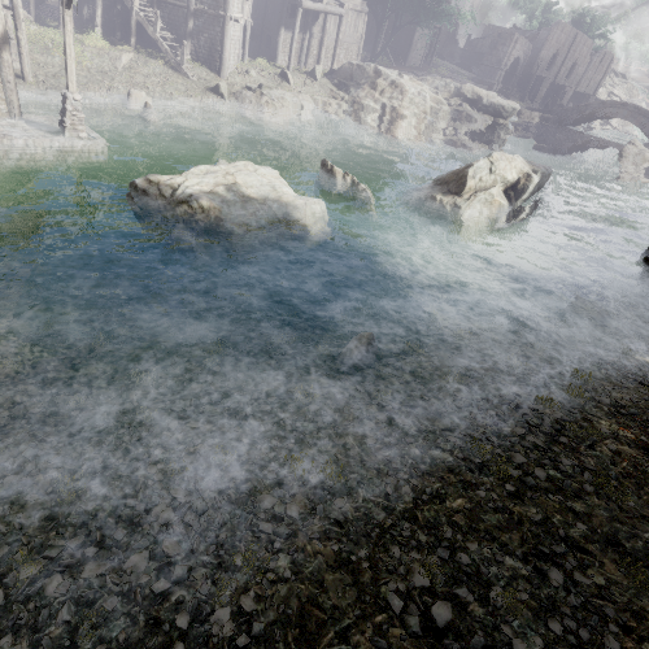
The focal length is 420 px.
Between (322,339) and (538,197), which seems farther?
(538,197)

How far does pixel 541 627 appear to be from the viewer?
15.9 ft

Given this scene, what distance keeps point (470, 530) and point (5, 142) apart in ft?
58.2

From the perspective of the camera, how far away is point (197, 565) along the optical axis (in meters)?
4.90

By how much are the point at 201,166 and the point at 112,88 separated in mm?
13009

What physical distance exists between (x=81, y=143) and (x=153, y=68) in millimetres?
12947

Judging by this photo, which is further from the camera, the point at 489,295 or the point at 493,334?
the point at 489,295

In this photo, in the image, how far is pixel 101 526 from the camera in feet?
16.9

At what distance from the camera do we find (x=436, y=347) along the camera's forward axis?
1036 centimetres

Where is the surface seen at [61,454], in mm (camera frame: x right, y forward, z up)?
(-3938, 5981, -1944)

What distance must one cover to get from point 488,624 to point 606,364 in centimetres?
812

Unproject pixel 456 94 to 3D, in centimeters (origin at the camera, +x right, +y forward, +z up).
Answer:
(1286, 4139, 2281)

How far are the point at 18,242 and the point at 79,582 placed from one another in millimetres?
9841

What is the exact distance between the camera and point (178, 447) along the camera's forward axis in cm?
641

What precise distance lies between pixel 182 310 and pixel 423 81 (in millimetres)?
40955

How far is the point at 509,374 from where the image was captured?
9633 millimetres

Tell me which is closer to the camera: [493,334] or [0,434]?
[0,434]

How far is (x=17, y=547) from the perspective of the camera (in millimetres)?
4762

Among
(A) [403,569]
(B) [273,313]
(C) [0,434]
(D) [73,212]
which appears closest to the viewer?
(A) [403,569]

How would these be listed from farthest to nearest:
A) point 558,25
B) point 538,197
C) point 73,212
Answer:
point 558,25, point 538,197, point 73,212

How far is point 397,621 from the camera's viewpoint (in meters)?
4.69

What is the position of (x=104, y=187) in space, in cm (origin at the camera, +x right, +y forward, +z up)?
(-813, 1453, 506)

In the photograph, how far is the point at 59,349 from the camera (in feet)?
25.9
